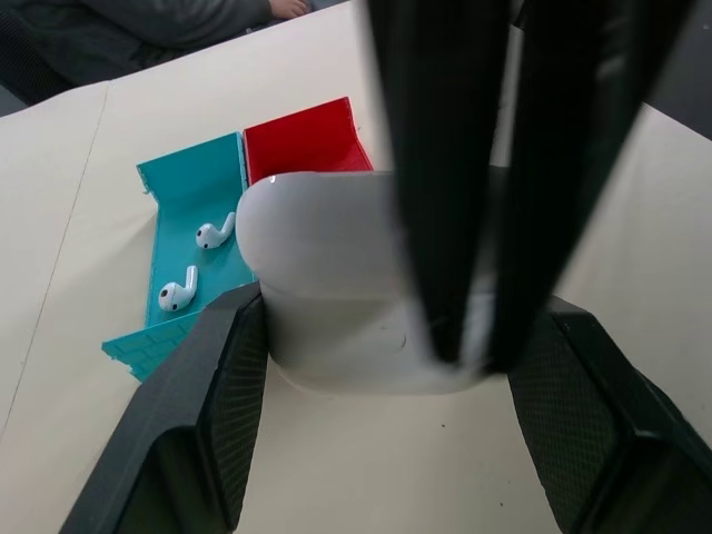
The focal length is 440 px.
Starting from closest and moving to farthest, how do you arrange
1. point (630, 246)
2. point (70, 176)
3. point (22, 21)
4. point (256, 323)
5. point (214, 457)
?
point (214, 457) → point (256, 323) → point (630, 246) → point (70, 176) → point (22, 21)

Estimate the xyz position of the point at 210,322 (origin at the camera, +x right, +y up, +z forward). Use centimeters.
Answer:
(-2.5, -0.9, 7.7)

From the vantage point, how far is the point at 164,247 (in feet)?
1.036

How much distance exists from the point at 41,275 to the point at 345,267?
0.350 m

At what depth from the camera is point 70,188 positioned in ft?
1.382

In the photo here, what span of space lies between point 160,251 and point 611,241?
284mm

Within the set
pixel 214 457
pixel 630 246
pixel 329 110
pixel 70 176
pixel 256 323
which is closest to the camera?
pixel 214 457

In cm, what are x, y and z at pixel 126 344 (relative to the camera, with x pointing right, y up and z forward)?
(-10.5, -3.5, 20.3)

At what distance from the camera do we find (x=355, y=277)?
7.8 centimetres

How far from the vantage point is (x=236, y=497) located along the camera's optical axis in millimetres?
69

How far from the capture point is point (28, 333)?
0.291 metres

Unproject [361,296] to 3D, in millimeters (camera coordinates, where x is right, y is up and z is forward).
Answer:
(1, -5, 80)

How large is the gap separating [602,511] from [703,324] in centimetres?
16.6

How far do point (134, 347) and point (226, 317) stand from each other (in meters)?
0.153

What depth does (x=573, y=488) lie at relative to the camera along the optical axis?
0.066 meters

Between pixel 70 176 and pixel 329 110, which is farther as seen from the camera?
pixel 70 176

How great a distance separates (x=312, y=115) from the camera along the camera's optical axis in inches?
11.92

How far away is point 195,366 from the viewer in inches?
2.56

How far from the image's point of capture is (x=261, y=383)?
0.086 meters

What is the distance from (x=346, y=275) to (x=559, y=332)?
36 mm

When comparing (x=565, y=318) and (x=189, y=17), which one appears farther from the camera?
(x=189, y=17)

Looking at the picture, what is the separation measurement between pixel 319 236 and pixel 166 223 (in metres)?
0.292

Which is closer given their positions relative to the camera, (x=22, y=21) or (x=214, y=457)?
(x=214, y=457)
